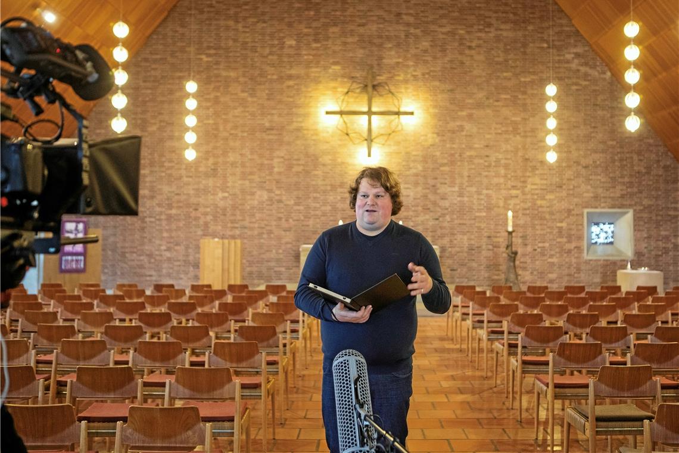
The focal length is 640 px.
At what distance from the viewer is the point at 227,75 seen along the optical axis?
1471 cm

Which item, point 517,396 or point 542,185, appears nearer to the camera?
point 517,396

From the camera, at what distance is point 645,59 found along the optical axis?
12656mm

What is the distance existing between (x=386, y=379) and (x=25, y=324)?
212 inches

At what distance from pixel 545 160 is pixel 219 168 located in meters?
7.43

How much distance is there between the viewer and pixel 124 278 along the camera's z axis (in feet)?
48.0

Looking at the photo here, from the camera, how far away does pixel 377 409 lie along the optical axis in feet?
8.44

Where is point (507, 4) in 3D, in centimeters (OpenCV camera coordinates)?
(386, -511, 1482)

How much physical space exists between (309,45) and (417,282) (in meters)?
13.0

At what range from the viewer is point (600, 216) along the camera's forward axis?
1478cm

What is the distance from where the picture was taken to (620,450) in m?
3.57

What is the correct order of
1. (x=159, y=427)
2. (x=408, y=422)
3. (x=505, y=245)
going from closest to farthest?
1. (x=159, y=427)
2. (x=408, y=422)
3. (x=505, y=245)

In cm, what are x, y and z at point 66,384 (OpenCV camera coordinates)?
(-200, 115, 472)

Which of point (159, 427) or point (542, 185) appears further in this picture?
point (542, 185)

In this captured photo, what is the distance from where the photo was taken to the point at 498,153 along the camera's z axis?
14680 millimetres

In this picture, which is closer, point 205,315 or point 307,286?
point 307,286

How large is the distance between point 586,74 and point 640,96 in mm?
1289

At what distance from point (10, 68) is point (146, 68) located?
29.0 ft

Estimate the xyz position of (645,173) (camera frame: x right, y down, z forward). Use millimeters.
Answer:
(6971, -1199, 14648)

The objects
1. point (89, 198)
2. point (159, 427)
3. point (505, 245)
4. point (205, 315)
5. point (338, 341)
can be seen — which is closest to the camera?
point (89, 198)

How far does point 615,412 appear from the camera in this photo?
4078mm

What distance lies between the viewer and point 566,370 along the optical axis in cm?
556

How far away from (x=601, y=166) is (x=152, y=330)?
11.6m
